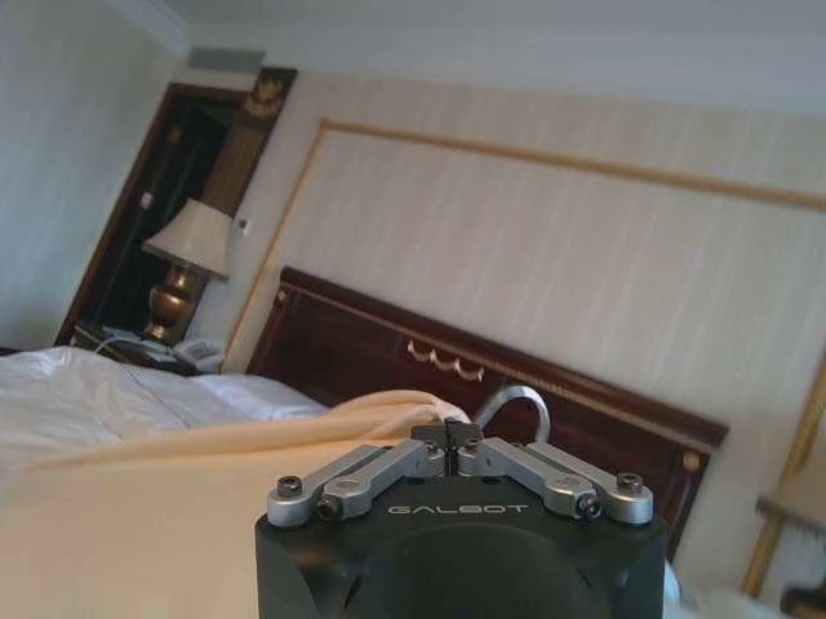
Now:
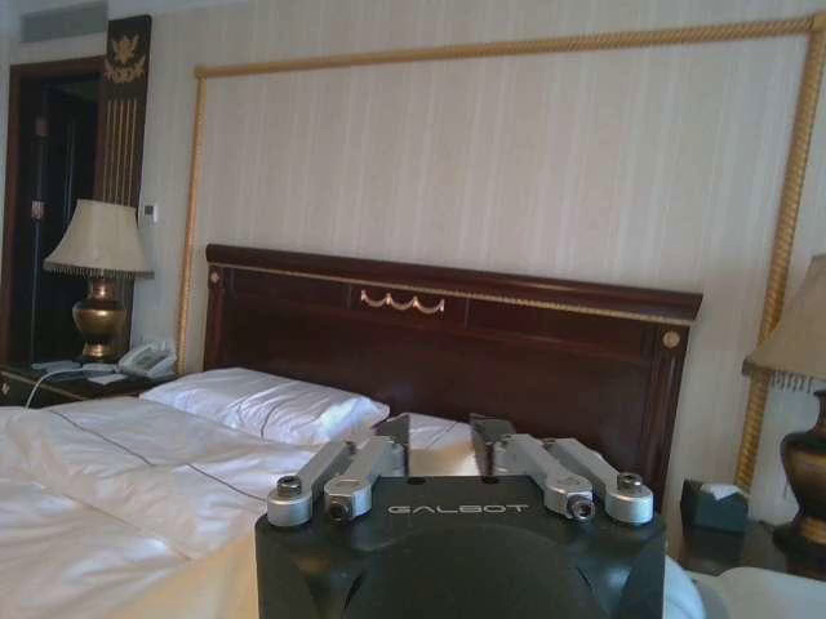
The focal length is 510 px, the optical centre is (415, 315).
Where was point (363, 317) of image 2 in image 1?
[404, 366]
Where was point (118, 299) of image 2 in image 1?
[190, 293]
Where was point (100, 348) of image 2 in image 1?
[161, 330]
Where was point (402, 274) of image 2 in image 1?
[451, 336]
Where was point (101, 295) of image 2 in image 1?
[179, 285]
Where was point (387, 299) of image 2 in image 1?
[432, 356]
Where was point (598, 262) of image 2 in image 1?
[635, 372]
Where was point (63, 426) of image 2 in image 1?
[128, 379]
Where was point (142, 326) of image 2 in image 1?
[202, 322]
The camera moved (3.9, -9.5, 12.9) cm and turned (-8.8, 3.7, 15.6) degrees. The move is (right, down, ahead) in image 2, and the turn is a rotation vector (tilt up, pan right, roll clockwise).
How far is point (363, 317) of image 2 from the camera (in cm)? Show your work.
Same point in image 1: (404, 366)
Lens distortion: small
With the camera's turn undone = (404, 366) rotated by (8.8, -3.7, -15.6) degrees = (375, 294)
Shift in y = 294 - 317 = -23 px
Pixels from centre = 294 - 315 = -21 px
Depth = (focal length · move down - pixels from centre · move ahead) / shift = (510 · (-9.5) - (-21) · 12.9) / (-23) = (-4845 - (-270.9)) / (-23) = -4574.1 / (-23) = 198.9 cm
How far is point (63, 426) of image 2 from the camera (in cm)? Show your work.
Same point in image 1: (128, 379)
Lens distortion: small
With the camera's turn undone = (128, 379) rotated by (8.8, -3.7, -15.6) degrees = (108, 383)
Shift in x = 108 - 63 = 45 px
Pixels from centre = 108 - 415 = -307 px
Depth = (focal length · move right - pixels from centre · move ahead) / shift = (510 · 3.9 - (-307) · 12.9) / 45 = (1989 - (-3960.3)) / 45 = 5949.3 / 45 = 132.2 cm
